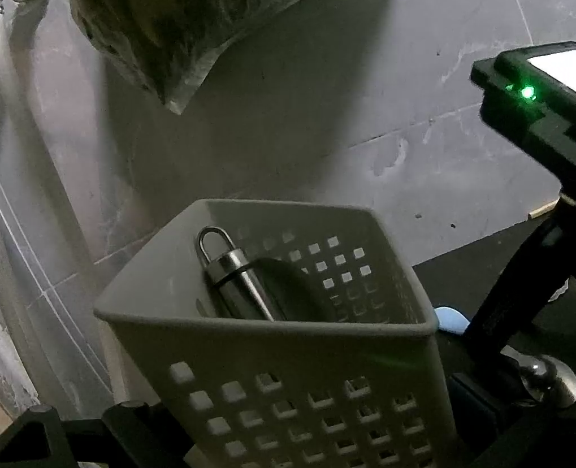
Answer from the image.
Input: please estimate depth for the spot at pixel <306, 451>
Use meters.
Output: 0.101 meters
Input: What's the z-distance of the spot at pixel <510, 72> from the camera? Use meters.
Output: 0.135 meters
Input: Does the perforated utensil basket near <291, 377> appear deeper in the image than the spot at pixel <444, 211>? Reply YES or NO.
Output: NO
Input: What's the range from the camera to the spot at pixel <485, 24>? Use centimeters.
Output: 36.7 centimeters
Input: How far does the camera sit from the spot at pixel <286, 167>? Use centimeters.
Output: 41.3 centimeters
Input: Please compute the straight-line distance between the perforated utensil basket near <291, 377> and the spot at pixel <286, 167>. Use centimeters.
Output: 33.4 centimeters
